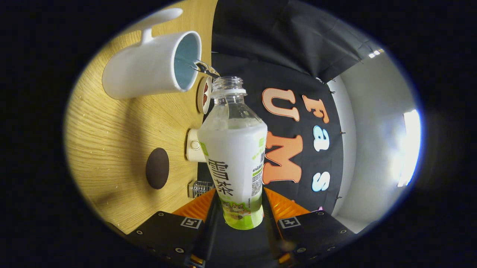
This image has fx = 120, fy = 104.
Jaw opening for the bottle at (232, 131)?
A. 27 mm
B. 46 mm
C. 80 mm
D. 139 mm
B

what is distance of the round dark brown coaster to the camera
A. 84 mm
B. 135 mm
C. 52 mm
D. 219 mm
D

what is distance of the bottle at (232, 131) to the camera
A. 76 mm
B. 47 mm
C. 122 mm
A

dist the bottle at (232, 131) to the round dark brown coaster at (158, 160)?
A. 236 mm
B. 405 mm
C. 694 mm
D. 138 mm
A

